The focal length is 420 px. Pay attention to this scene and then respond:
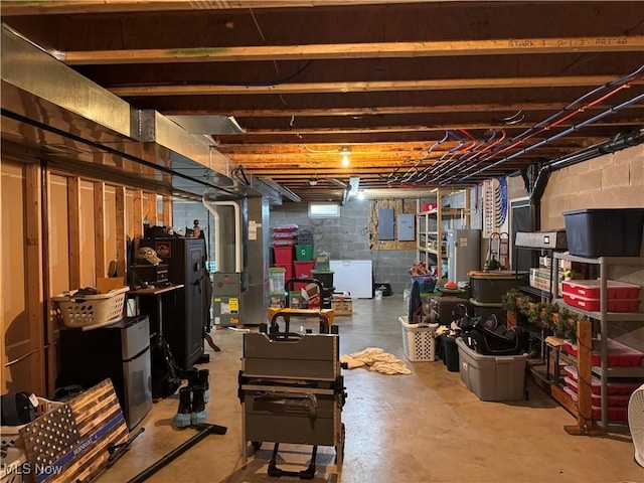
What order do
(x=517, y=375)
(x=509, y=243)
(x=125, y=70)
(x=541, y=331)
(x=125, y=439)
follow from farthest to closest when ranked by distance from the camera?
1. (x=509, y=243)
2. (x=541, y=331)
3. (x=517, y=375)
4. (x=125, y=439)
5. (x=125, y=70)

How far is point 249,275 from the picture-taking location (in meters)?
6.47

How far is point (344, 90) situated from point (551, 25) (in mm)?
996

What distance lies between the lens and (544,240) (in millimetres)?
3865

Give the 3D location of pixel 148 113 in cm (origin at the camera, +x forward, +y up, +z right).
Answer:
(250, 76, -103)

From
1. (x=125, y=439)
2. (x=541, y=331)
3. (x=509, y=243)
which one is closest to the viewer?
(x=125, y=439)

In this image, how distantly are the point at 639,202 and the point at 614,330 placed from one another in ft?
3.42

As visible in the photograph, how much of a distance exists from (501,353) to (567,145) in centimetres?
198

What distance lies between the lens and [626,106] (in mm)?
2439

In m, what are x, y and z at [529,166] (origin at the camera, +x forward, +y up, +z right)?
(4.81, 0.85, 2.37)

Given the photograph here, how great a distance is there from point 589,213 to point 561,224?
1.54 metres

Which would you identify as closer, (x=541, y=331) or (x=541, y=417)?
(x=541, y=417)

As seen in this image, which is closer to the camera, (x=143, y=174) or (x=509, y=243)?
(x=143, y=174)

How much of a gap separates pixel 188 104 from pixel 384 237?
24.1 ft

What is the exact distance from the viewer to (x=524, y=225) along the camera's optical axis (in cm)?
517

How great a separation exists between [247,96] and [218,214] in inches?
152

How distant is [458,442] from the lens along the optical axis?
2.87 m

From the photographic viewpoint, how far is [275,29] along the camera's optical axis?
1.90 meters

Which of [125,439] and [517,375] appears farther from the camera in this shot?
[517,375]

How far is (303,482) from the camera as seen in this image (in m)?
2.45

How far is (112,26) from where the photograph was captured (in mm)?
1934

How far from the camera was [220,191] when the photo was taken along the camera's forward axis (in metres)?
5.63

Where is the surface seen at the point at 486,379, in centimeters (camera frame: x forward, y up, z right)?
(356, -117, 139)
